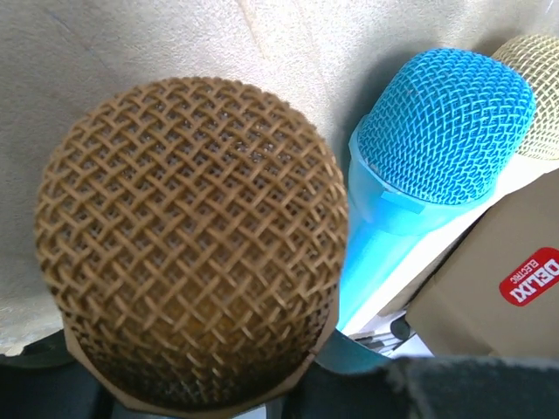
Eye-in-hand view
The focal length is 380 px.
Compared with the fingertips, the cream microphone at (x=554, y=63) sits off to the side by 0.117 meters to the right.
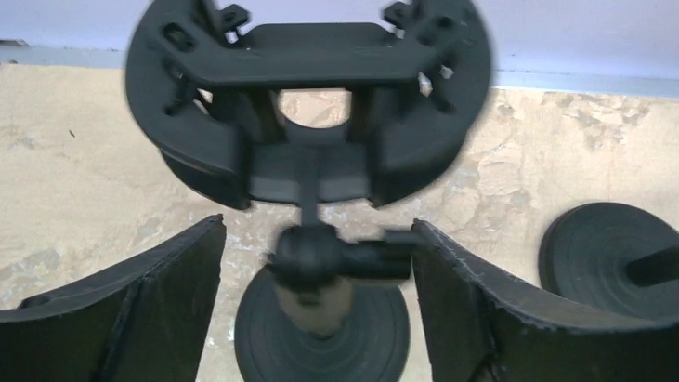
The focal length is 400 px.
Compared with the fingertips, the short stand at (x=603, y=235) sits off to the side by 0.189 meters to the right.
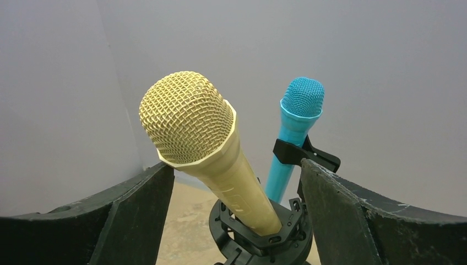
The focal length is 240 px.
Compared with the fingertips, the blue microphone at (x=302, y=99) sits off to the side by 0.073 meters to the right.
